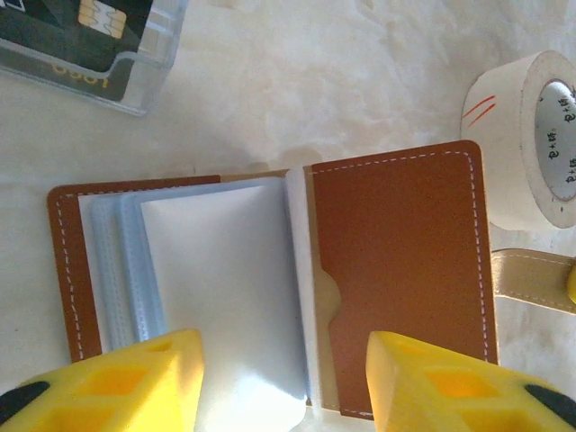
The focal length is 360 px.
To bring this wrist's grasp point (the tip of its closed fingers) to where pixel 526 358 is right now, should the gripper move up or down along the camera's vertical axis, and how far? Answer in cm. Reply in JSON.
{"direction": "down", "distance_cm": 7.4}

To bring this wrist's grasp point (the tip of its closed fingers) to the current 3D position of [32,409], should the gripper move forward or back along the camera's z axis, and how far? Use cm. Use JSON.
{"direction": "back", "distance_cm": 3.8}

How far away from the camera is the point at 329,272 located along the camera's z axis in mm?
137

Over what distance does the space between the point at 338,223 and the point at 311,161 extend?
1.76 inches

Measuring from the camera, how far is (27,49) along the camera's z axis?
100mm

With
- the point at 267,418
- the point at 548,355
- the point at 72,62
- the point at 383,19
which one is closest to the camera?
the point at 72,62

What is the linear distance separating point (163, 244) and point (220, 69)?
0.254ft

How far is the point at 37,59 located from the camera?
10.3 cm

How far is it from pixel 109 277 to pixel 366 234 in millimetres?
89

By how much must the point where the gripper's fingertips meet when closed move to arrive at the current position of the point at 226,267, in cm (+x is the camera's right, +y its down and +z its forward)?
(-1.9, -1.8, 2.3)

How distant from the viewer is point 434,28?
21.9 centimetres

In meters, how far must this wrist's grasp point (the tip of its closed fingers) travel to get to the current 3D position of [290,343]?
0.037

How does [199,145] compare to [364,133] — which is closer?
[199,145]

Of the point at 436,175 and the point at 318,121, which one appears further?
the point at 318,121

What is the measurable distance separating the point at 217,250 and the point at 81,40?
7.3cm

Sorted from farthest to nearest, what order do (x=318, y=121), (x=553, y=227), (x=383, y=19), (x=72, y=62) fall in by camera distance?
(x=553, y=227)
(x=383, y=19)
(x=318, y=121)
(x=72, y=62)

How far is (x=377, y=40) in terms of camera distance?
0.191m

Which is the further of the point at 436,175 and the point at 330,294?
the point at 330,294

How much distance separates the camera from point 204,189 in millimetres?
118

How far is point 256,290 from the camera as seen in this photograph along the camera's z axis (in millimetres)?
122

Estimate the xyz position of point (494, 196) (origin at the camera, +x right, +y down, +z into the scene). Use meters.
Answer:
(0.136, -0.014, 0.225)

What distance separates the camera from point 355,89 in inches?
7.16

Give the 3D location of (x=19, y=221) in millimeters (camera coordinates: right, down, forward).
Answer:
(-80, 1, 106)

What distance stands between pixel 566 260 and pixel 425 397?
105 mm

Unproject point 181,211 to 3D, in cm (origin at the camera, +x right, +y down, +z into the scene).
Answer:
(-3.1, -0.2, 11.0)

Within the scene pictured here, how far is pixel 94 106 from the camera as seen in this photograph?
11.8cm

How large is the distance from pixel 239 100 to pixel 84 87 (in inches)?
2.27
